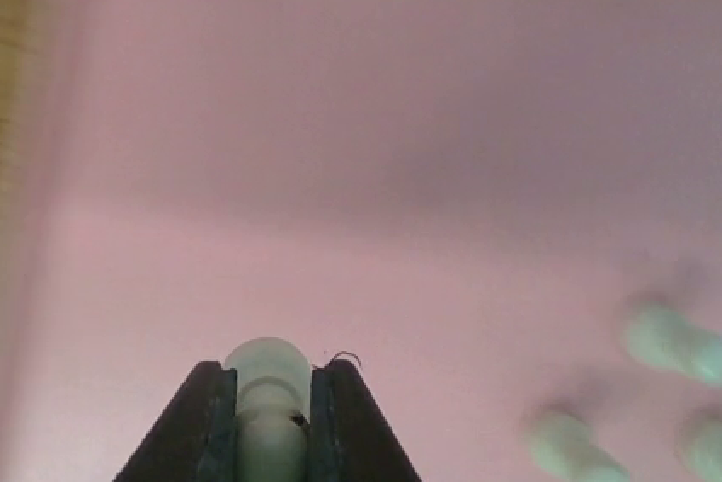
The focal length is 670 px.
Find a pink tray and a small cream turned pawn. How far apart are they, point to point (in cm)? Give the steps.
Pink tray: at (411, 130), depth ≈ 17.4 cm
Small cream turned pawn: at (562, 445), depth ≈ 16.4 cm
Gap across the image ≈ 8.7 cm
Depth gap = 17.4 - 16.4 = 1.0 cm
Straight-line distance = sqrt(gap across the image^2 + depth gap^2) = sqrt(8.7^2 + 1.0^2) = 8.8 cm
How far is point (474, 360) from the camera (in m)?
0.175
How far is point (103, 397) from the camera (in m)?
0.170
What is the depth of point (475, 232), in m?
0.174
